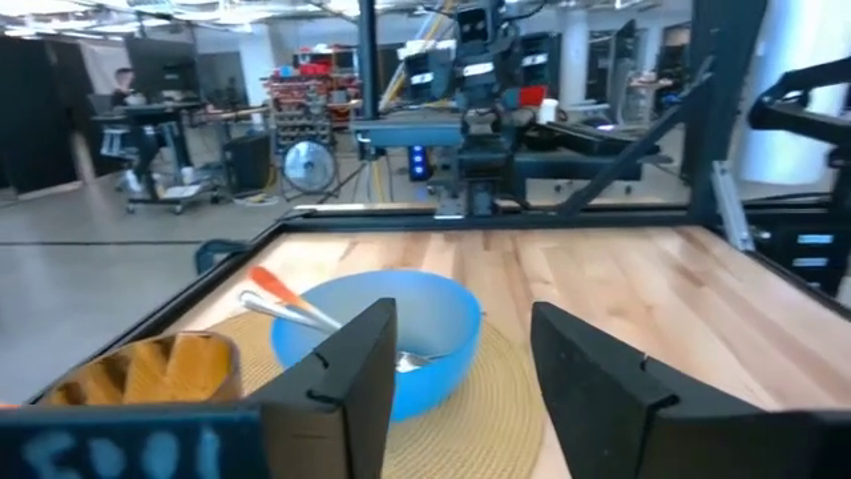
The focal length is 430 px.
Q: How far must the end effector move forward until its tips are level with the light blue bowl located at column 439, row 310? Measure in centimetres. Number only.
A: 19.7
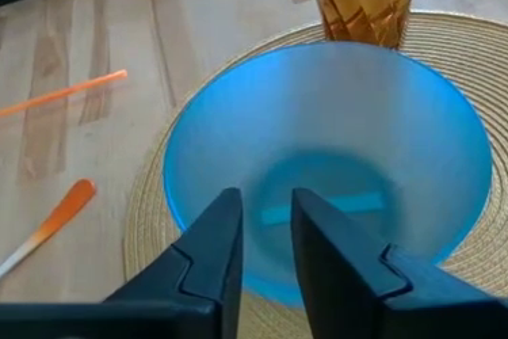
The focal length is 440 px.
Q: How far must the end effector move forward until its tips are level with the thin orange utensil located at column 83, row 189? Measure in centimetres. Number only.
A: 20.9
